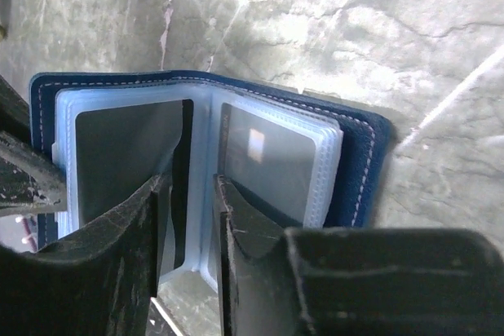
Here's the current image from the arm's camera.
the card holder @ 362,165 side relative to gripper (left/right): right
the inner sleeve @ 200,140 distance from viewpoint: 15 cm
